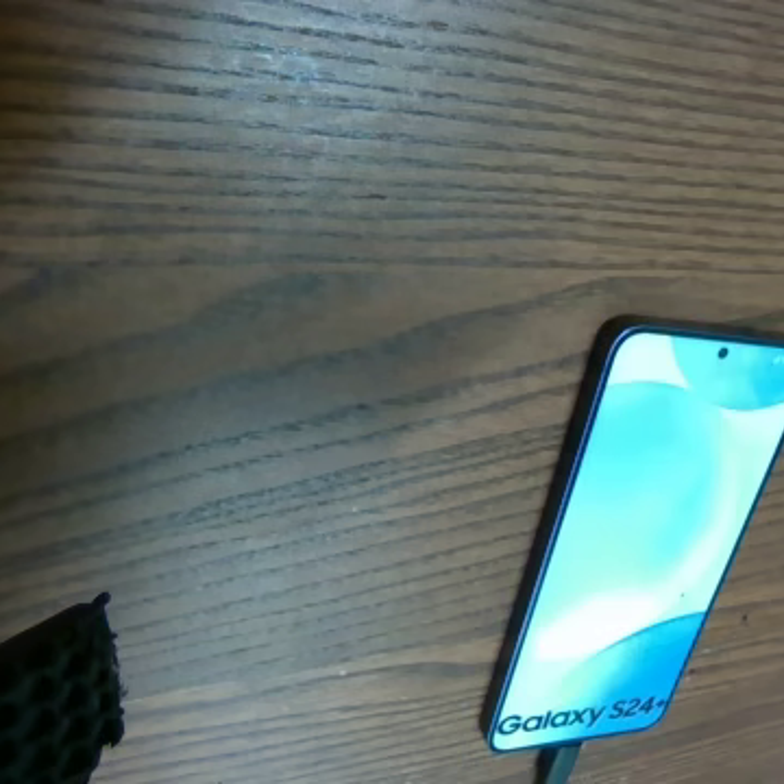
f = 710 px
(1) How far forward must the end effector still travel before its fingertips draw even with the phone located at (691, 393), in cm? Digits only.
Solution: 11.2
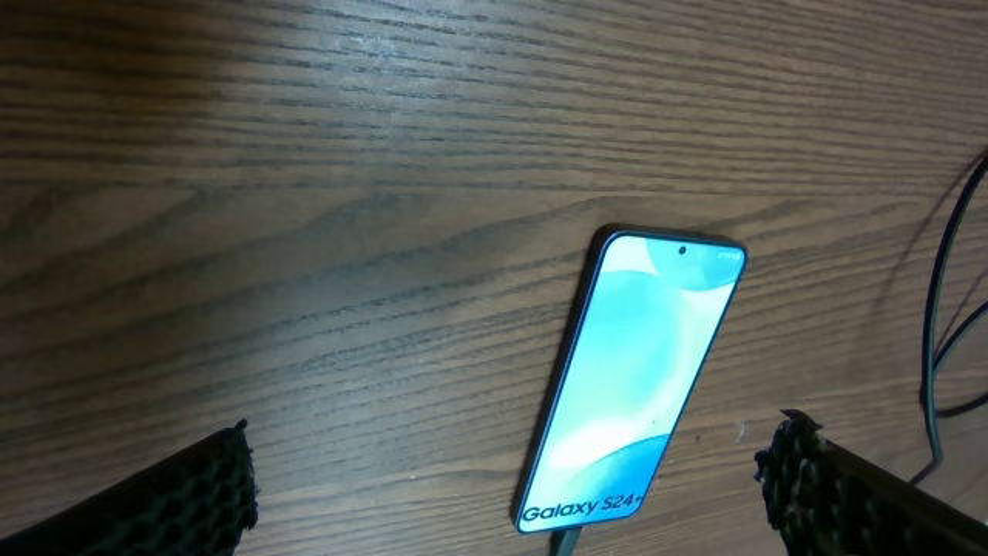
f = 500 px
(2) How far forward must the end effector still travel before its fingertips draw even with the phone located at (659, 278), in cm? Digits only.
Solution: 11.2
